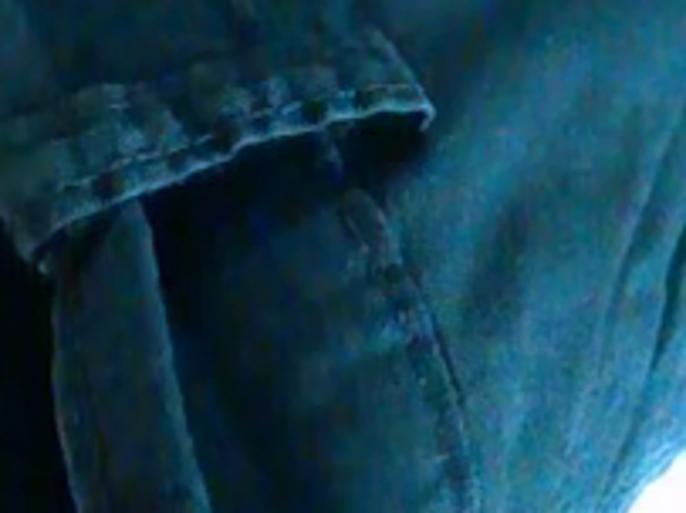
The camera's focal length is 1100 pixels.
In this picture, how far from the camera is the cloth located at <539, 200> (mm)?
233 millimetres

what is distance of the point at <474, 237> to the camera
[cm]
22.3 centimetres

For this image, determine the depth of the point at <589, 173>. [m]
0.242 metres

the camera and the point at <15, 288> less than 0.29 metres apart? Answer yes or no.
yes

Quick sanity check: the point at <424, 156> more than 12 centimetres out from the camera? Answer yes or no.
yes

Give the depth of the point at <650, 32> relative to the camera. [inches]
9.8 inches

